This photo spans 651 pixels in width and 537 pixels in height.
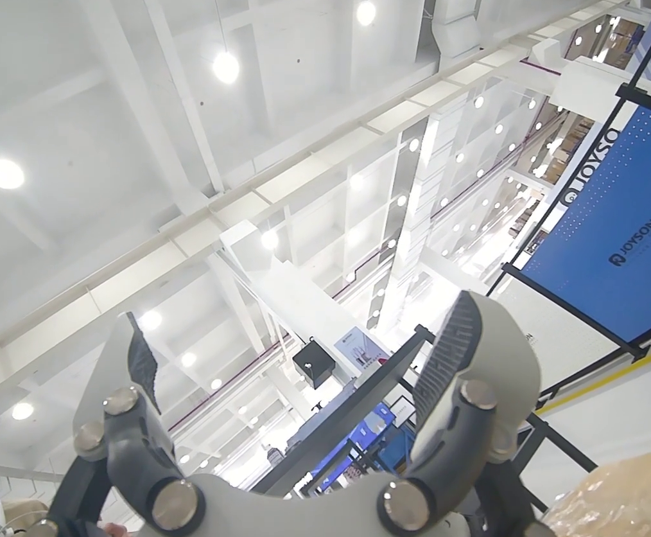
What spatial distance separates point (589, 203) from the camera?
6.473ft

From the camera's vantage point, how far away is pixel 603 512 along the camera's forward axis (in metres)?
0.244

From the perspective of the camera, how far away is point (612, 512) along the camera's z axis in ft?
0.772

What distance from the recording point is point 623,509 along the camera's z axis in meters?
0.228

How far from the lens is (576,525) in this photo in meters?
0.255

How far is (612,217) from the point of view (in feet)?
6.301
